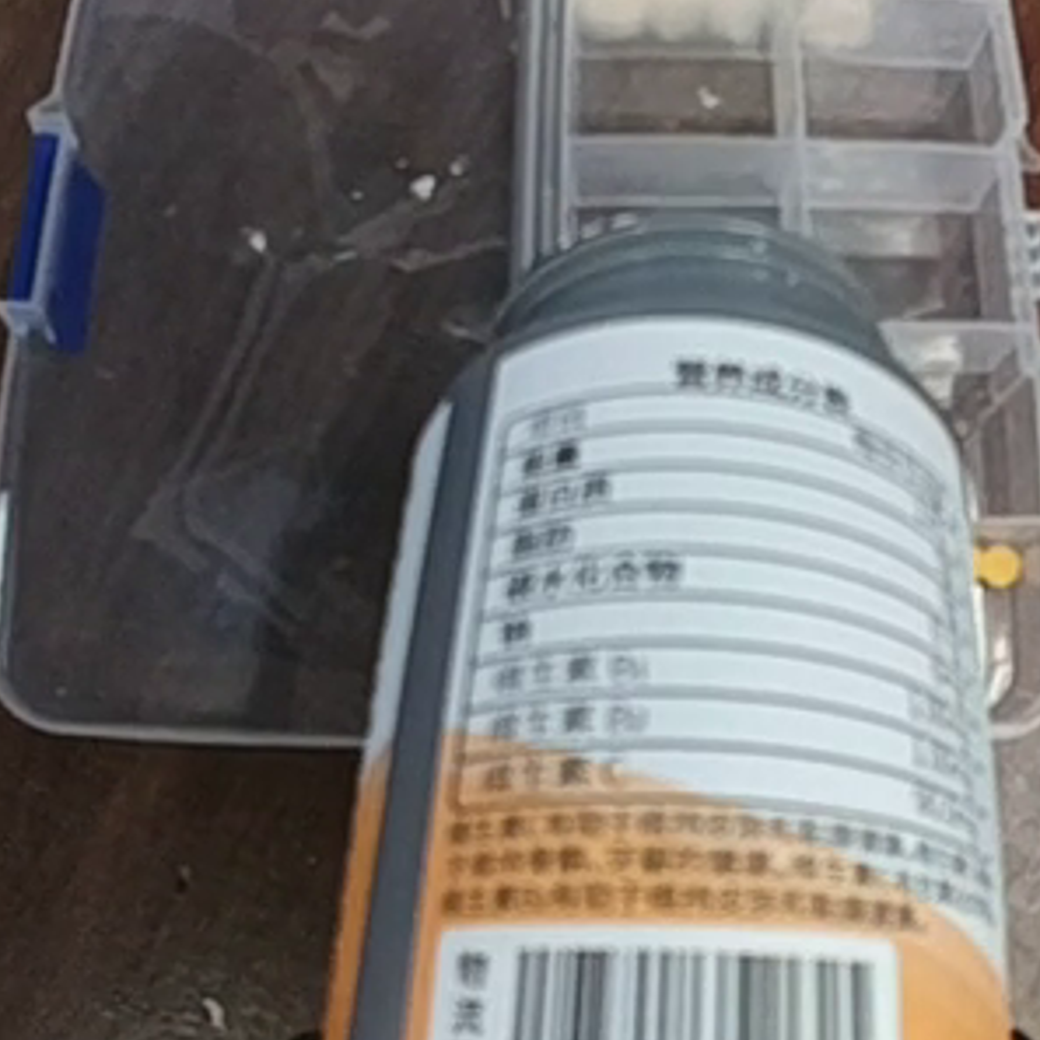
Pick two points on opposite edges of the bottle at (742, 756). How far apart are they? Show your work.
True size ≈ 4.4 cm
Opposite edges: (365, 756), (989, 756)
Size in pixels = 989 - 365 = 624 px
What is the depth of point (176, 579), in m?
0.155
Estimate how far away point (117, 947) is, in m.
0.147
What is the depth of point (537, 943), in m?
0.065
